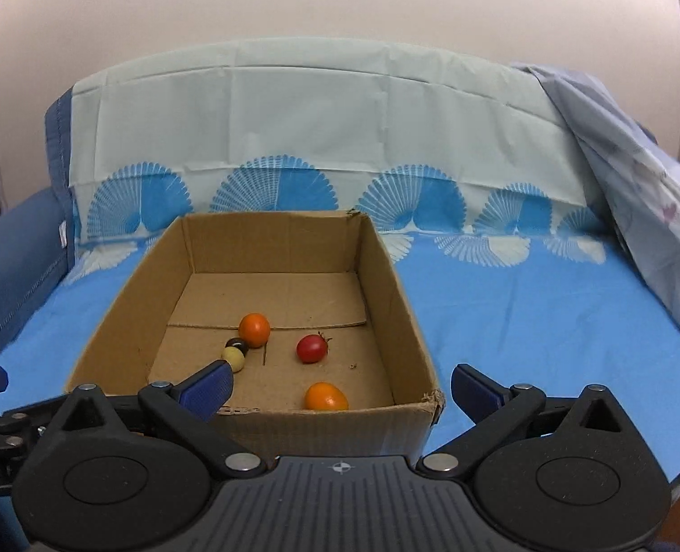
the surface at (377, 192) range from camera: 27.5 in.
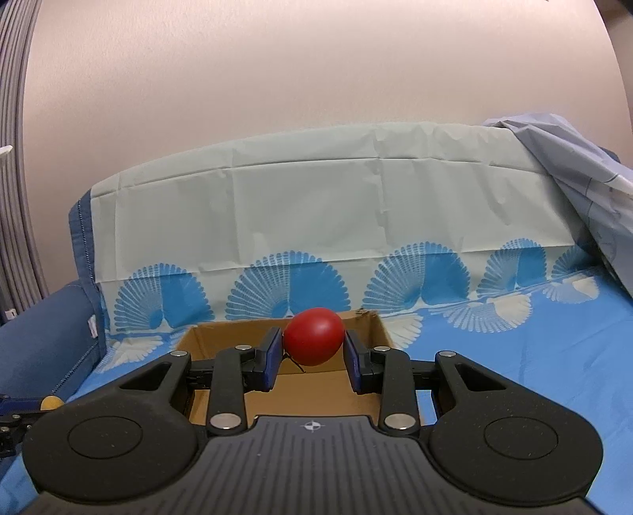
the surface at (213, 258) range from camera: 24.3 in.
